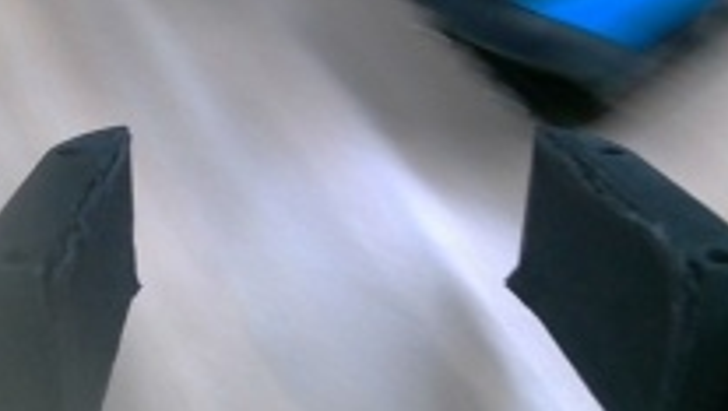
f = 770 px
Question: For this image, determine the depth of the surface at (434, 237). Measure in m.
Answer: 0.140

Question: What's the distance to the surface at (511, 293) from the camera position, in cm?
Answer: 13.4

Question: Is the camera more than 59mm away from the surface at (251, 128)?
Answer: yes

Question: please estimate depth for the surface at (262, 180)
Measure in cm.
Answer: 14.2

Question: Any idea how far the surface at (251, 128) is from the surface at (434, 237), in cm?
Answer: 4.0

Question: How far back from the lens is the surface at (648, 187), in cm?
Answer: 8.5

